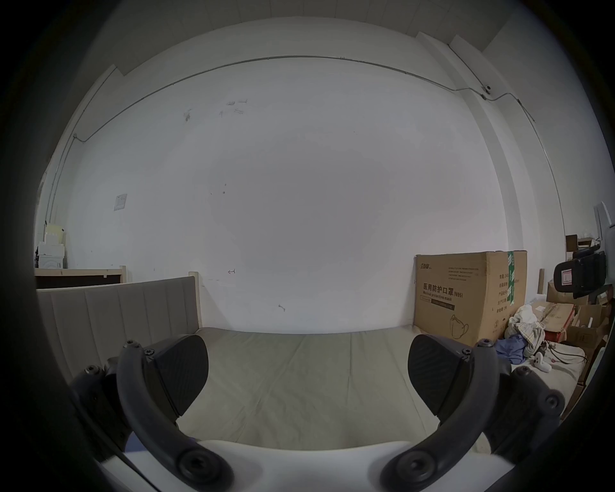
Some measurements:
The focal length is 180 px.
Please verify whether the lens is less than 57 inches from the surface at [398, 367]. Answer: Yes.
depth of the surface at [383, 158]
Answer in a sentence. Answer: It's roughly 46.8 inches from the lens.
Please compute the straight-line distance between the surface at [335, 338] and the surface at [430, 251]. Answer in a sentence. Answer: That's roughly 36.2 inches.
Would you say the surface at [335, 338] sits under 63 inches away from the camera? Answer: Yes.
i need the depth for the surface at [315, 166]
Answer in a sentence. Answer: The depth is 46.4 inches.
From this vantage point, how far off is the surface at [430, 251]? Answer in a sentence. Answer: It's 45.3 inches away.
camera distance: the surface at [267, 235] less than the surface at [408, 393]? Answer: No.
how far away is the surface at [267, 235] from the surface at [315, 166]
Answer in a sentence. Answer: It's about 22.9 inches.
